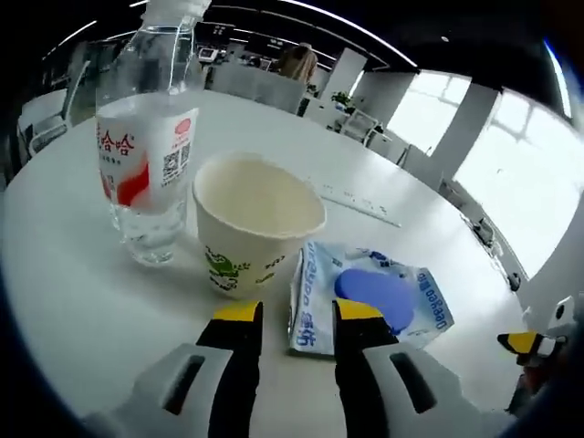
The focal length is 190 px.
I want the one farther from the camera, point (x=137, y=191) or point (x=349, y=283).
point (x=349, y=283)

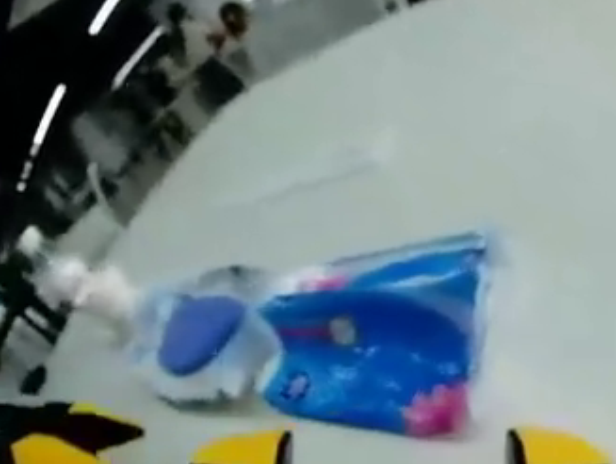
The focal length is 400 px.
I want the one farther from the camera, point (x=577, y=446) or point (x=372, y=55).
point (x=372, y=55)

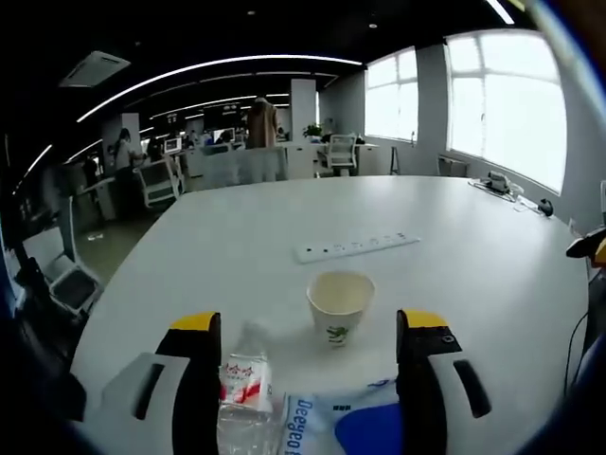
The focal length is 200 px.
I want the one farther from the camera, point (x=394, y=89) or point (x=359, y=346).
point (x=394, y=89)

